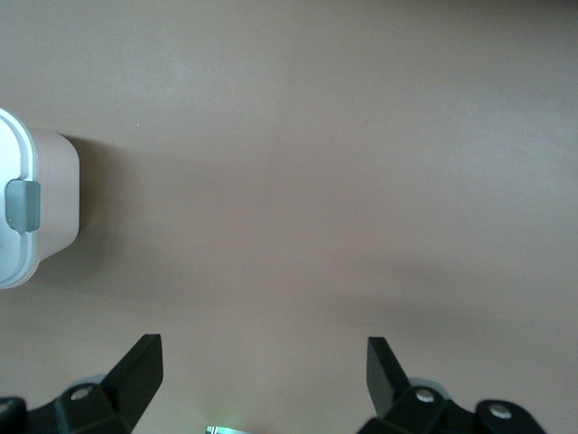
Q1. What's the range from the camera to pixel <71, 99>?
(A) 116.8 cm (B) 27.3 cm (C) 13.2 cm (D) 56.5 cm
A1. (D) 56.5 cm

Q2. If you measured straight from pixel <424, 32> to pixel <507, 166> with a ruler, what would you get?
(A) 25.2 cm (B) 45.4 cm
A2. (A) 25.2 cm

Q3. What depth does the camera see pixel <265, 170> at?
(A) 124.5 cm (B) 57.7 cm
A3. (B) 57.7 cm

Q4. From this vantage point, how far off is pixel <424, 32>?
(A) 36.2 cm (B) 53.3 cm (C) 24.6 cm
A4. (B) 53.3 cm

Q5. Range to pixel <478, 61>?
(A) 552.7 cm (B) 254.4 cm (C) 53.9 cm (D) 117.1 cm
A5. (C) 53.9 cm

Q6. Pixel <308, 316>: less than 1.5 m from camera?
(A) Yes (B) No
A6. (A) Yes

